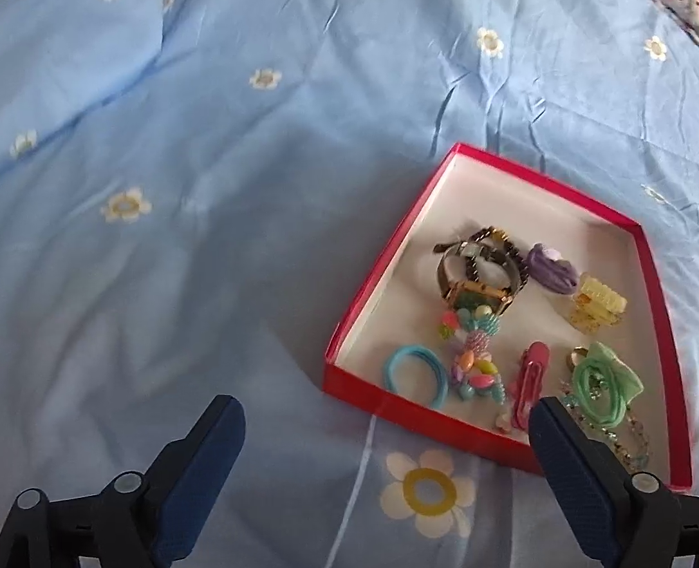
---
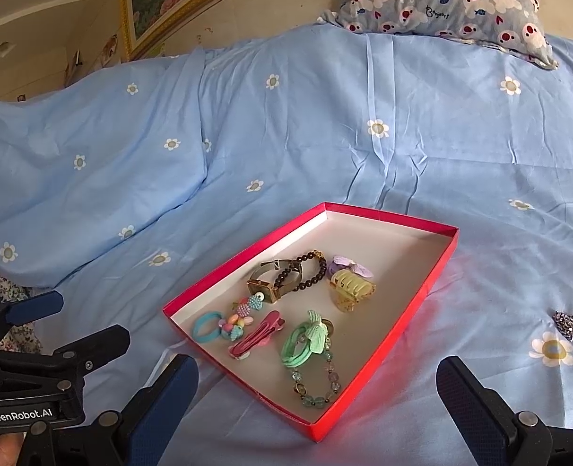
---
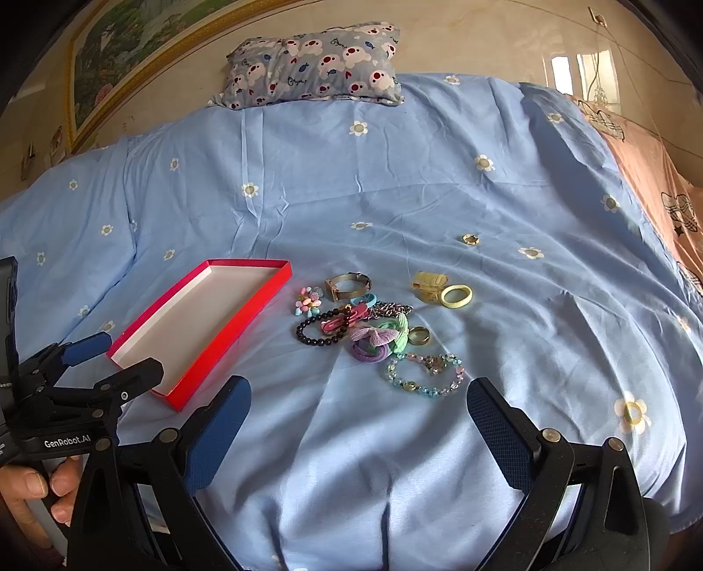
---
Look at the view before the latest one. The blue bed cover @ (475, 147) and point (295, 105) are 426 millimetres apart.
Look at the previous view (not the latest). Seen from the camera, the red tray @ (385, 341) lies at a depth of 190 millimetres.
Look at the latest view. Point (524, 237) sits 428 millimetres from the camera.
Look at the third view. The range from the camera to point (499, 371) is 202 millimetres.
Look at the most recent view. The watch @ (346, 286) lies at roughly 385 millimetres from the camera.
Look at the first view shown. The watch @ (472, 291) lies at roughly 226 millimetres from the camera.
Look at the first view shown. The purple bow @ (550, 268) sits 276 millimetres from the camera.
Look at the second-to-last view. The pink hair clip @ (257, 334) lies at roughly 247 millimetres from the camera.
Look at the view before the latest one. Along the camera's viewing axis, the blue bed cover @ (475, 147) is 469 millimetres out.
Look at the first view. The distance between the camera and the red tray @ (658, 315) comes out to 237 millimetres.
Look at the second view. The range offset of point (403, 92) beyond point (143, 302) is 149 millimetres.
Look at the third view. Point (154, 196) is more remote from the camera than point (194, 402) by 433 millimetres.
